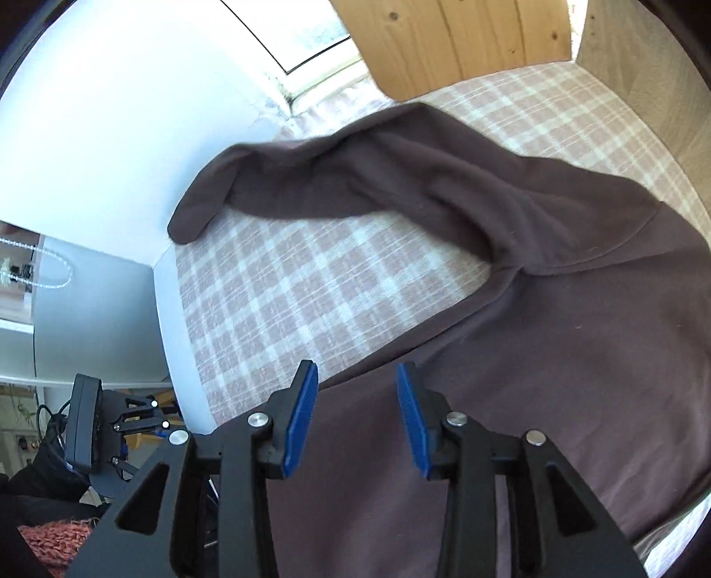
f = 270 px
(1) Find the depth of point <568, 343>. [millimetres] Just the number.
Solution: 133
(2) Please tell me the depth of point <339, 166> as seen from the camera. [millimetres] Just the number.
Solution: 213
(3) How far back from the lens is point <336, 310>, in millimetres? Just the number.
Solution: 207
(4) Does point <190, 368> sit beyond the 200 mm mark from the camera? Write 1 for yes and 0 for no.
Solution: 1
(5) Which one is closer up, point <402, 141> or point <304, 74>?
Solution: point <402, 141>
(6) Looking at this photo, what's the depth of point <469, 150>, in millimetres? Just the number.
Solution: 181
